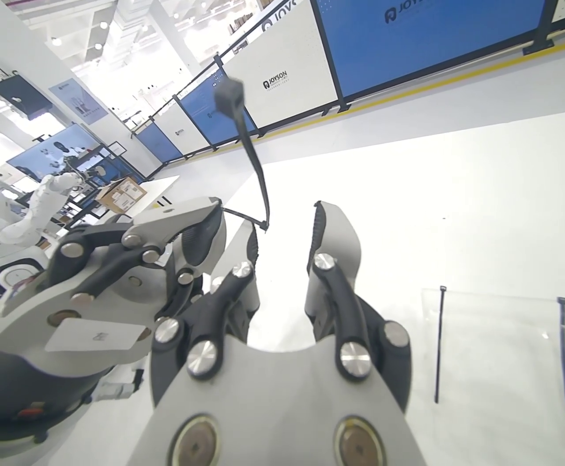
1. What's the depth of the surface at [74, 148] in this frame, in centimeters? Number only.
320.9
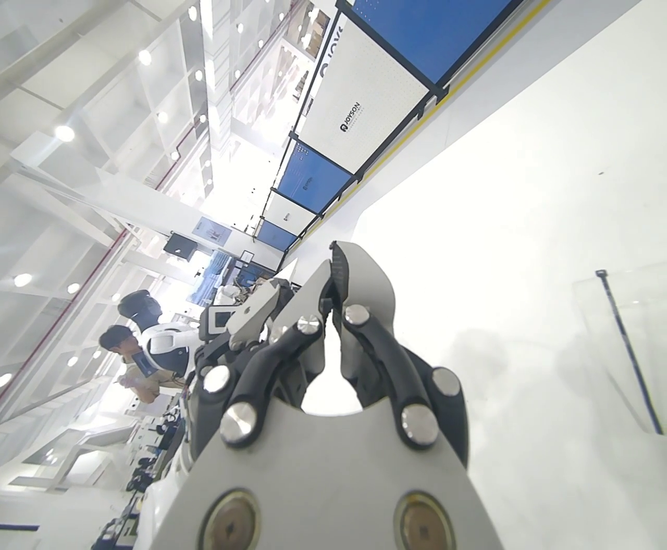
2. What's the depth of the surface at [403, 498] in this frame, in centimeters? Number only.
4.8
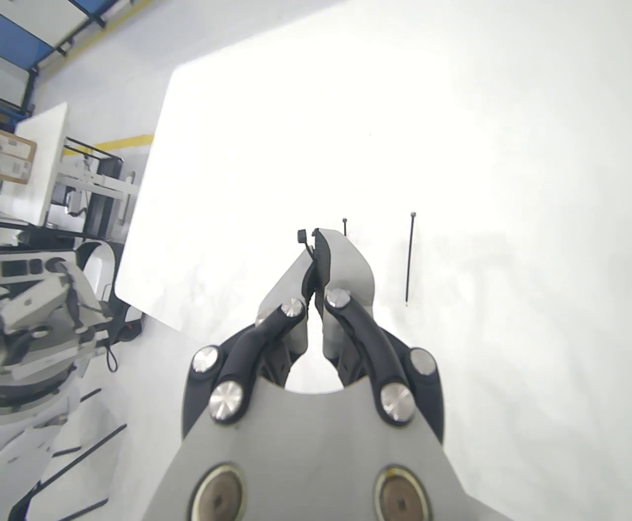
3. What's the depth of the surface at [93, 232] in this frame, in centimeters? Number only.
172.1
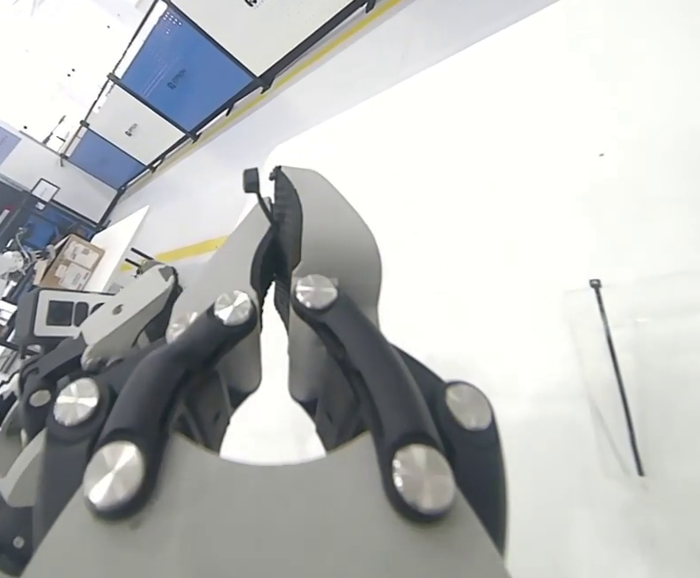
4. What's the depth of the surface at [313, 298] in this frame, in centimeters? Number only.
9.0
